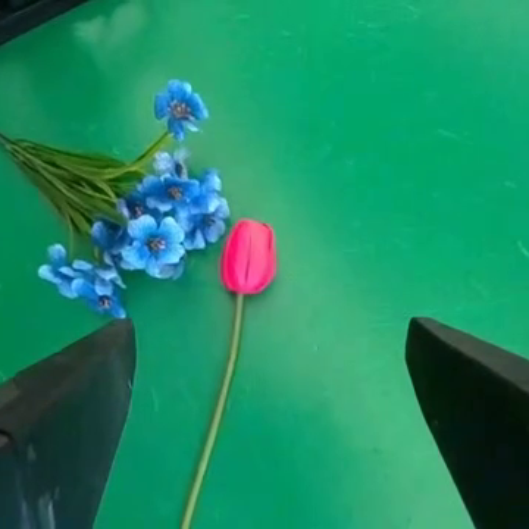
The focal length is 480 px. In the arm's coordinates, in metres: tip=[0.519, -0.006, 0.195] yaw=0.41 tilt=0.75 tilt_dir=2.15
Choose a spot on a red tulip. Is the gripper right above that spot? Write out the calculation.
Red tulip: pixel (249, 253)
Spot straight below the gripper: (292, 408)
Gap right in the picture ≈ -0.021 m
Gap up in the picture ≈ 0.090 m
Picture right, in the arm's axes = (cos(yaw), sin(yaw)) = (cos(0.41), sin(0.41)) = (0.917, 0.399)
Picture up, in the arm's axes = (-sin(yaw), cos(yaw)) = (-0.399, 0.917)
Move = gap right · picture right + gap up · picture up = -0.021 · (0.917, 0.399) + 0.090 · (-0.399, 0.917) = (-0.055, 0.074) m
New position = tip + move = (0.519, -0.006) + (-0.055, 0.074) = (0.464, 0.068) m
Length of the move = √((-0.055)² + 0.074²) = 0.092 m
Lined up (within 0.02 m)? 0.092 ≥ 0.02, so no
